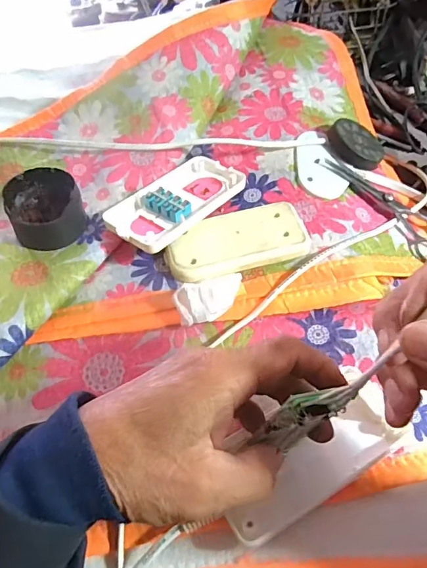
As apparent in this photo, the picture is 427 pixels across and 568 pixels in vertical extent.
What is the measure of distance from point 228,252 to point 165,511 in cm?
20.6

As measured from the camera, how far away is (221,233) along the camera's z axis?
367mm

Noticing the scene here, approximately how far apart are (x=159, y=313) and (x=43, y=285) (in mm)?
88

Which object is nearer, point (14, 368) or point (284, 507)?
point (284, 507)

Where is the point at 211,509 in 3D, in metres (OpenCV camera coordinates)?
(-0.001, 0.098, 0.193)

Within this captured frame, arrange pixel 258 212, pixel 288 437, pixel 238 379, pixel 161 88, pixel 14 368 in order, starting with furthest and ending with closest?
pixel 161 88, pixel 258 212, pixel 14 368, pixel 288 437, pixel 238 379

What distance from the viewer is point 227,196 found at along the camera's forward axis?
0.40 meters

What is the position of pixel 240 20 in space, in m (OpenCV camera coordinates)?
(0.028, -0.275, 0.463)

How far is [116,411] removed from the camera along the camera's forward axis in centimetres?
20.5

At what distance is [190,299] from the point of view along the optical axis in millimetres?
321

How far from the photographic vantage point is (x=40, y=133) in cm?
43.2

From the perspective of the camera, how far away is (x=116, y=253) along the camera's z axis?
1.232 feet

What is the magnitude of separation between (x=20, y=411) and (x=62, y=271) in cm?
10.5

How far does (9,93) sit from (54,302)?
0.31 meters

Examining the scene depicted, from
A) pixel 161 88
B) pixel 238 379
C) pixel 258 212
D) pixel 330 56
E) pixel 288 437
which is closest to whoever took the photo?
pixel 238 379

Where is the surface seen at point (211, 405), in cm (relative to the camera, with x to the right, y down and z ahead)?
(-0.1, 5.5, 20.2)

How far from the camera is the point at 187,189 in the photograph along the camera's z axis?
0.40 metres

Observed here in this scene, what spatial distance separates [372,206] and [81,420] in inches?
12.79

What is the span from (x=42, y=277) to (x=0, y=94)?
290 millimetres

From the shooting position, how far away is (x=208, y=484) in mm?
195

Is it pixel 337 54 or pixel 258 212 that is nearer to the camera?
pixel 258 212

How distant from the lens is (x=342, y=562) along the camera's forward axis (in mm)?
250

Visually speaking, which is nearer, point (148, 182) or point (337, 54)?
point (148, 182)
